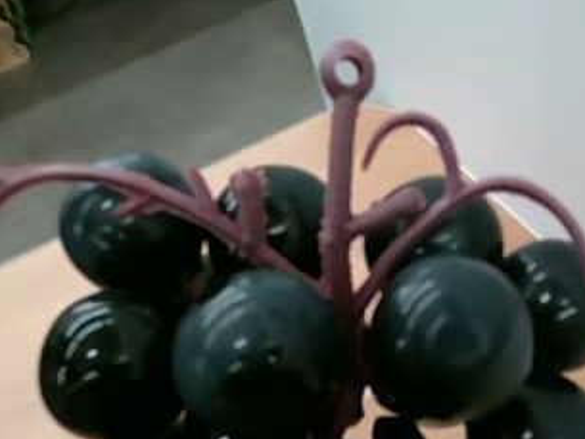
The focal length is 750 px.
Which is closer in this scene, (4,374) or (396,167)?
(4,374)

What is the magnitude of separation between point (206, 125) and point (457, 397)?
100.47 inches

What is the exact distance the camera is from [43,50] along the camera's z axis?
3329mm

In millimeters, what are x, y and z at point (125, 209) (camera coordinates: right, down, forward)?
(-24, -1, 111)

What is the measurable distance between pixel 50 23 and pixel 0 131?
802mm

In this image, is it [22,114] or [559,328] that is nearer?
[559,328]

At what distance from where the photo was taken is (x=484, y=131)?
0.414 metres

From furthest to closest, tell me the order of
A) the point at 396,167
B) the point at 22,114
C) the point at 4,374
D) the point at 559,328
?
the point at 22,114
the point at 396,167
the point at 4,374
the point at 559,328

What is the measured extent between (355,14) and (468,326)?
17.39 inches

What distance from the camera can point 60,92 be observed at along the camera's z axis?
9.916ft

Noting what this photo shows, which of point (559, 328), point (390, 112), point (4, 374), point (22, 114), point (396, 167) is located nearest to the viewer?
point (559, 328)

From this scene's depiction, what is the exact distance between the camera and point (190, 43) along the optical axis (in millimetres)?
3058

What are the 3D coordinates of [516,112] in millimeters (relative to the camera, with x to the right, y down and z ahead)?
(113, -54, 366)

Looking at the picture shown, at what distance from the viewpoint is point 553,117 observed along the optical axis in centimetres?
33.7

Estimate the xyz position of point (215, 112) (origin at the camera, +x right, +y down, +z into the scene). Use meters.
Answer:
(-0.261, -0.373, 2.652)

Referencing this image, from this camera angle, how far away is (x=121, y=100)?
2.858m

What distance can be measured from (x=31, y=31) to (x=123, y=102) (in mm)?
940

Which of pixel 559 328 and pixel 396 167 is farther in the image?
pixel 396 167

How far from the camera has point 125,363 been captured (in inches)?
4.13

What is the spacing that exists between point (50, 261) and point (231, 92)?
2.255 metres

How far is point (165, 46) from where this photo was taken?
3092mm

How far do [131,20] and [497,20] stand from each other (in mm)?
3198

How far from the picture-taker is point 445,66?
417mm
